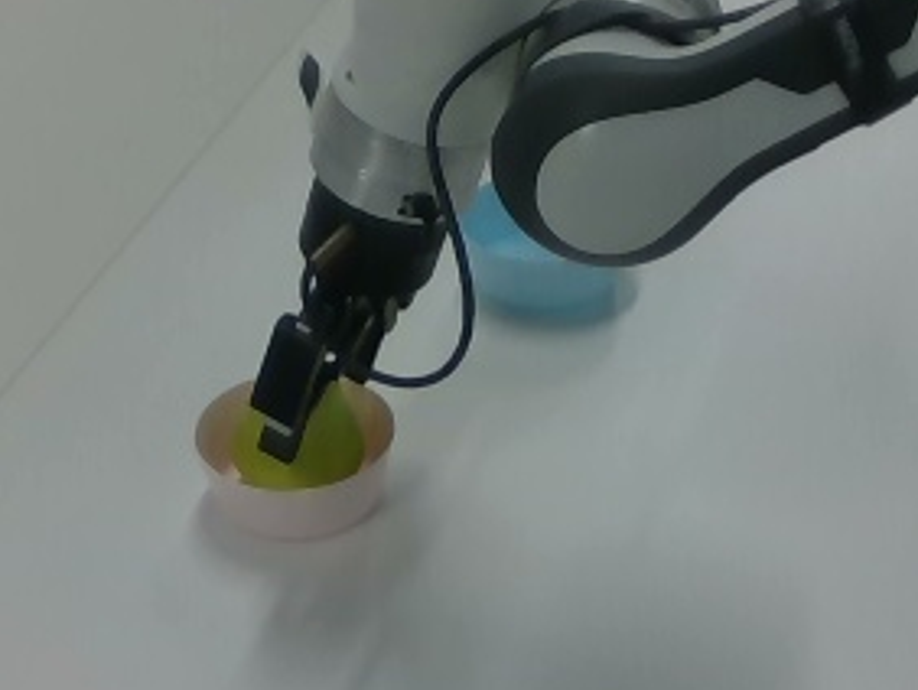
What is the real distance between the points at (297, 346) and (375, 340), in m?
0.127
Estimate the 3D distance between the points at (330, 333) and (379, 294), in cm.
3.4
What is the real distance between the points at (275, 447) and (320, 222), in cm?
13.4
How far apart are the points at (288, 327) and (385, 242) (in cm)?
6.6
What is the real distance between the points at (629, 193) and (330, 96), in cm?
18.8
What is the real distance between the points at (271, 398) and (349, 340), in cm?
5.2
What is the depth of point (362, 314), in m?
1.046
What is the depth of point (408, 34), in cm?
91.2
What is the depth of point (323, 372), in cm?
104.7
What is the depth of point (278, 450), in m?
1.070
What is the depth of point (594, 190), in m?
0.845
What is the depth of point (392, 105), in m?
0.939
